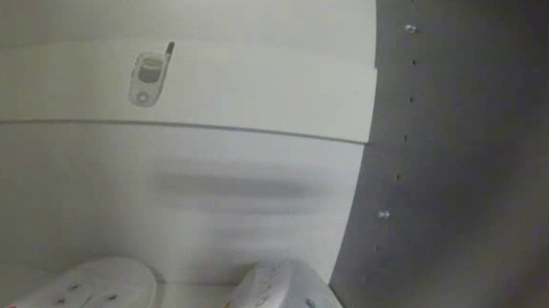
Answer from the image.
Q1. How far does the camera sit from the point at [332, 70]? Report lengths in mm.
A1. 239 millimetres.

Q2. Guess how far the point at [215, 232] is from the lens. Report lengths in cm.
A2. About 23.9 centimetres.

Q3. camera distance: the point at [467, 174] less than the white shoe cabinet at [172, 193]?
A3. Yes.

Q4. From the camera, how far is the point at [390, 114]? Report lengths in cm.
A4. 21.8 centimetres.

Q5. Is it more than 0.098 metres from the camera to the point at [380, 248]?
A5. Yes.

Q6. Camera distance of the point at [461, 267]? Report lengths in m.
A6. 0.126 metres.

